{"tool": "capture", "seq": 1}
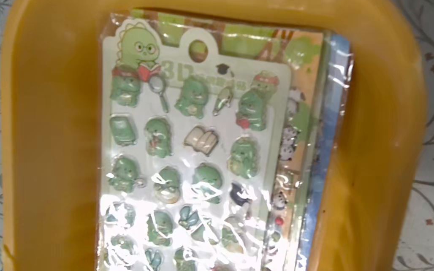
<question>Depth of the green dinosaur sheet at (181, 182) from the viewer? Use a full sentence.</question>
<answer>Relative to the camera, the green dinosaur sheet at (181, 182) sits at a depth of 144 millimeters.</answer>
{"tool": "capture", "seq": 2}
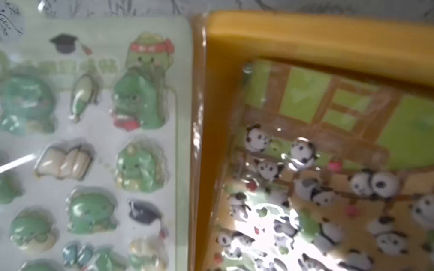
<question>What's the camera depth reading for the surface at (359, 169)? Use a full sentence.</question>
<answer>The distance between the lens and the surface at (359, 169) is 101 millimeters.</answer>
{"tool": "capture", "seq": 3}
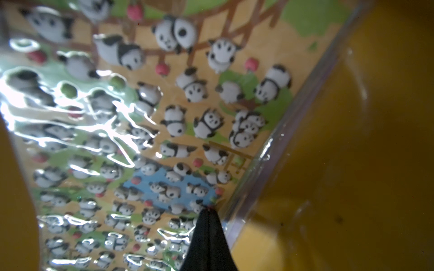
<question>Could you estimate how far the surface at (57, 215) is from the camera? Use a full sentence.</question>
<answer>The scene depth at the surface at (57, 215) is 95 millimeters.</answer>
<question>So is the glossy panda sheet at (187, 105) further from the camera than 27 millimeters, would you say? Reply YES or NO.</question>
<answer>YES</answer>
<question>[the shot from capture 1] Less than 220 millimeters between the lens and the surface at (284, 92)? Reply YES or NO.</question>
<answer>YES</answer>
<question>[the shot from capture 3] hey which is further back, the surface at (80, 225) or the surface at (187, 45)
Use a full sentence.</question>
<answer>Of the surface at (80, 225) and the surface at (187, 45), the more remote from the camera is the surface at (80, 225).</answer>
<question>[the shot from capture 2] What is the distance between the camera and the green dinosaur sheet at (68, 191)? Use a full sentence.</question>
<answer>The distance from the camera to the green dinosaur sheet at (68, 191) is 90 millimeters.</answer>
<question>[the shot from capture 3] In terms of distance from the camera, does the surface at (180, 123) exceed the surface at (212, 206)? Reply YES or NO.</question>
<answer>NO</answer>
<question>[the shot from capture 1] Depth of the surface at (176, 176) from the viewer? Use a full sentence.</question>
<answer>The surface at (176, 176) is at a depth of 144 millimeters.</answer>
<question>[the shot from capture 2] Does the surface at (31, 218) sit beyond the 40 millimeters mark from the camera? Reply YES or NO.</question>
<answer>YES</answer>
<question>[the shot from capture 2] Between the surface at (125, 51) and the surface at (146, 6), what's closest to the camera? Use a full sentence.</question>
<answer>Of the surface at (125, 51) and the surface at (146, 6), nearest the camera position is the surface at (125, 51).</answer>
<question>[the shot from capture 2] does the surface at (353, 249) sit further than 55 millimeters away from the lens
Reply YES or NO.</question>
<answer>YES</answer>
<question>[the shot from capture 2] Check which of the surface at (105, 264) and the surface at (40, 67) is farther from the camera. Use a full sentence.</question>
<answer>Looking at the surface at (105, 264) and the surface at (40, 67), the one further back is the surface at (105, 264).</answer>
